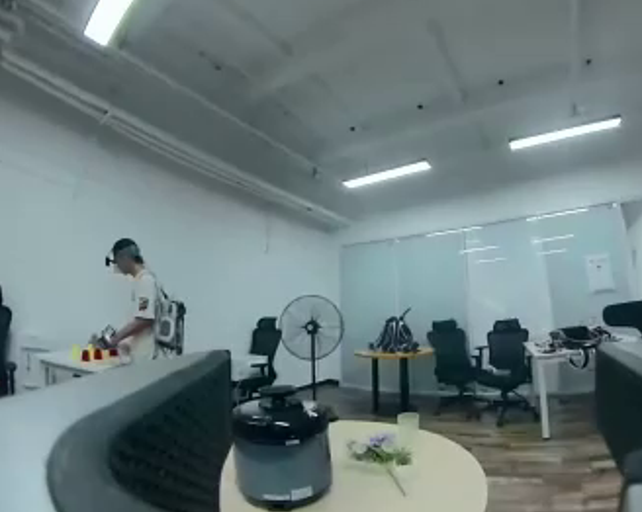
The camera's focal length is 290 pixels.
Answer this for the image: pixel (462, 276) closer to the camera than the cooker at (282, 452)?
no

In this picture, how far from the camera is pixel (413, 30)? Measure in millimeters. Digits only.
2372

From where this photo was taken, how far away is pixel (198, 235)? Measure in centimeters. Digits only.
382.8

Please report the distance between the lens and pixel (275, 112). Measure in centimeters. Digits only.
403.0

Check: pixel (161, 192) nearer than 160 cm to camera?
no

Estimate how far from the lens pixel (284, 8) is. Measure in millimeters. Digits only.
2367

